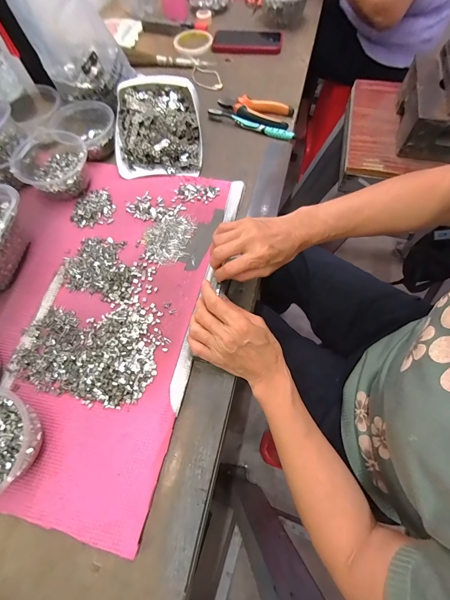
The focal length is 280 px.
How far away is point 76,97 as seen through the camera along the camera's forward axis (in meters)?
0.529

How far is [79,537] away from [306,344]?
419mm

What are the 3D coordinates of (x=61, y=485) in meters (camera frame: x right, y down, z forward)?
(-0.186, 0.211, 0.317)

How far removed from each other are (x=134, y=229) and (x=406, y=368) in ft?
1.386

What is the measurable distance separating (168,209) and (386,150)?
0.463 metres

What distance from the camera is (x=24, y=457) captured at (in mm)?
305

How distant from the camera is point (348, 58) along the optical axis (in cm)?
92.1

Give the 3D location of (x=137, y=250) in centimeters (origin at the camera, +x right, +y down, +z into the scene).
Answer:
(-13.8, -7.8, 44.0)

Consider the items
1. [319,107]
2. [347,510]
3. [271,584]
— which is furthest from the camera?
[319,107]

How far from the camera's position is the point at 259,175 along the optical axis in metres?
0.504

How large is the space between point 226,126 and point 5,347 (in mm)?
551

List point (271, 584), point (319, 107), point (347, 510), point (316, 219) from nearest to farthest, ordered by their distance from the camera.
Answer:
point (347, 510), point (316, 219), point (271, 584), point (319, 107)

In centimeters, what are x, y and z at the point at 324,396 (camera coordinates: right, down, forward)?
(16.1, 15.6, 45.3)

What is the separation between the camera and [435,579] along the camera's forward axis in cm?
19.6

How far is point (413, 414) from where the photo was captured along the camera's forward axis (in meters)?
0.253

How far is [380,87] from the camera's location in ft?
2.151

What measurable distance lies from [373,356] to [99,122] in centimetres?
68.9

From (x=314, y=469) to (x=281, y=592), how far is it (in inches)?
12.83

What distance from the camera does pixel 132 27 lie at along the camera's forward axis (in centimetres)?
72.0

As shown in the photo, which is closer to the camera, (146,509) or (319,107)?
(146,509)

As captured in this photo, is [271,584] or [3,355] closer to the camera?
[3,355]

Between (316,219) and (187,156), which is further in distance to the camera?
(187,156)

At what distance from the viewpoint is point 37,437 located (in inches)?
12.52
